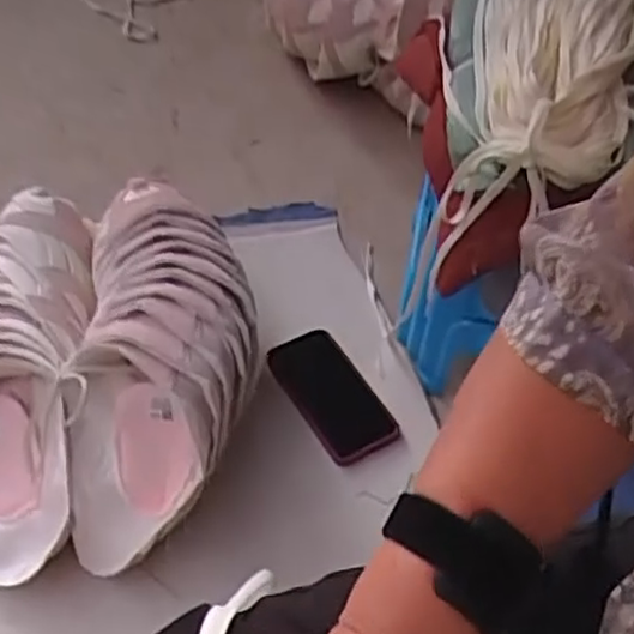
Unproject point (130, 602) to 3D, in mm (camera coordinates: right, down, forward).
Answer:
(-169, 259, 752)

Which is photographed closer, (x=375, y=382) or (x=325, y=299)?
(x=375, y=382)

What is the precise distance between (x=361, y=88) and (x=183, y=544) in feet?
2.758

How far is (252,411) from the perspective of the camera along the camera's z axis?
2.937 feet

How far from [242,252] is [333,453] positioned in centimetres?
37.6

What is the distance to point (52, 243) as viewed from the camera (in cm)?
87.3

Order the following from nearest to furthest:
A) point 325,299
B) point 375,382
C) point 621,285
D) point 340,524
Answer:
point 621,285, point 340,524, point 375,382, point 325,299

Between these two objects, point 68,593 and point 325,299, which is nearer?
point 68,593

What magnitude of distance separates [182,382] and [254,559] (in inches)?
7.89

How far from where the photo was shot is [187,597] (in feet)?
2.511

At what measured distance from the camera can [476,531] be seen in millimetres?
295

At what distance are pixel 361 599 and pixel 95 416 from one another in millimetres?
504

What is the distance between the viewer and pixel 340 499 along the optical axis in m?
0.845

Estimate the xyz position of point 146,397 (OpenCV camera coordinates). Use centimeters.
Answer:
(-16.0, 7.6, 78.7)

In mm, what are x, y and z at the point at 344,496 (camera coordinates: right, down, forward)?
(28, 184, 846)

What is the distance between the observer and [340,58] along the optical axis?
1275mm

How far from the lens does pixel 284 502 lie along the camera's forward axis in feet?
2.750

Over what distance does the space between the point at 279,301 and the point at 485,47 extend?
0.474m

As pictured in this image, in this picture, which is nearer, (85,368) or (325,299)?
(85,368)

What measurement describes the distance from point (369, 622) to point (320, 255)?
86.0 cm

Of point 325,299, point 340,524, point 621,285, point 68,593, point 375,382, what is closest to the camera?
point 621,285

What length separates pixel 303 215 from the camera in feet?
3.791

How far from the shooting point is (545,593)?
1.025 feet
